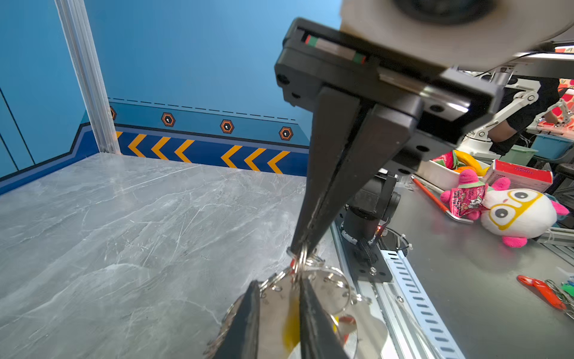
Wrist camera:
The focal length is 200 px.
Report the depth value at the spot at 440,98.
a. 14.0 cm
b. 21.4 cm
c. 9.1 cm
c

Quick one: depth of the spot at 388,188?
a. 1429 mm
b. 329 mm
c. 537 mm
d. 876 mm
b

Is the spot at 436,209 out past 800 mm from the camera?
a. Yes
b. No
b

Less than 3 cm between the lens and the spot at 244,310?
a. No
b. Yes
a

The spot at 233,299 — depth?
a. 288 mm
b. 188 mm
a

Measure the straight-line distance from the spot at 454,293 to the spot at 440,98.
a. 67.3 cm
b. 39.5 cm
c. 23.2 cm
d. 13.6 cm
b

